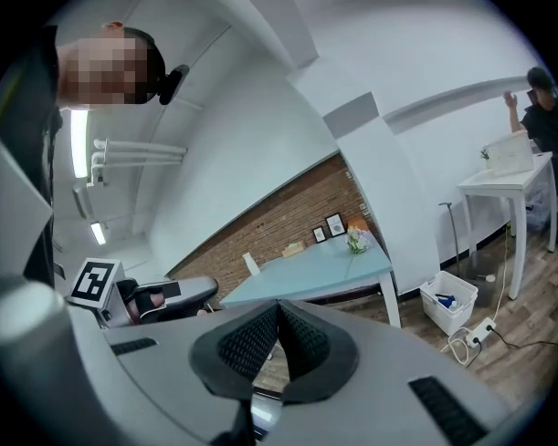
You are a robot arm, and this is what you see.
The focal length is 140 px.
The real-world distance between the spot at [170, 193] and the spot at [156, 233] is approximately 164.6 cm.
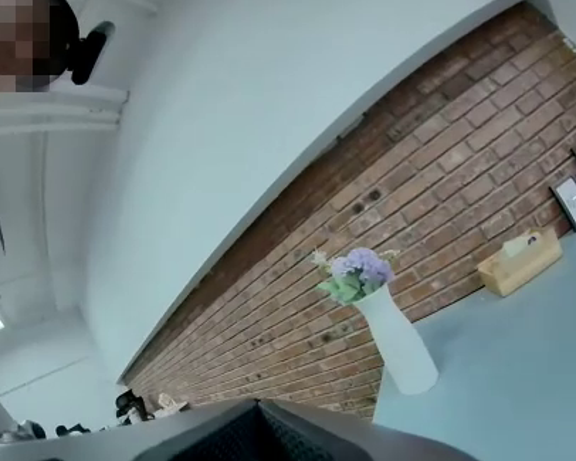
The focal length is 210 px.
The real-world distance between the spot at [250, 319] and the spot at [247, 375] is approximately 38.3 cm.
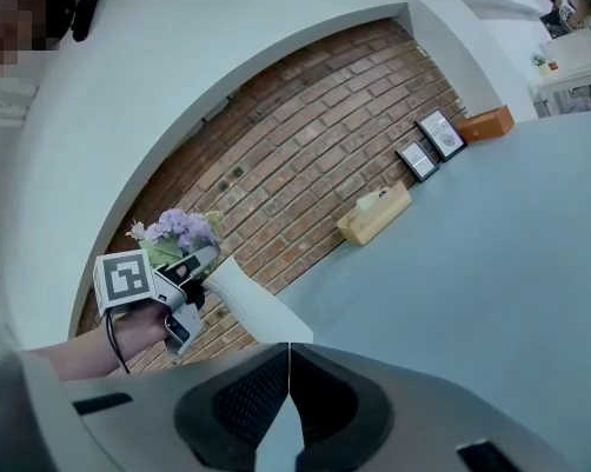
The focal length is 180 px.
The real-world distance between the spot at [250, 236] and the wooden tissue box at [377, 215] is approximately 44.2 cm.
